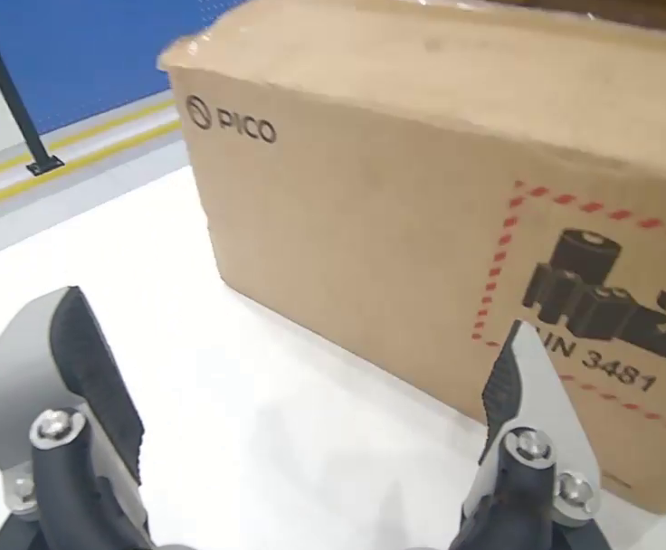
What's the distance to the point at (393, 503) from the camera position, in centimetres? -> From the lens, the point at (393, 503) is about 21.2 centimetres away.
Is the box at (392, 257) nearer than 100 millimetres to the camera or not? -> no
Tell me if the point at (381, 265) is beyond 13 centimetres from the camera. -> yes
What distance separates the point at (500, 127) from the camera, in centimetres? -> From where the picture was taken, the point at (500, 127) is about 15.2 centimetres away.
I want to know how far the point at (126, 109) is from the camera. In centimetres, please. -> The point at (126, 109) sits 200.4 centimetres from the camera.
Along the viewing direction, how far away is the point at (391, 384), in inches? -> The point at (391, 384) sits 10.3 inches from the camera.
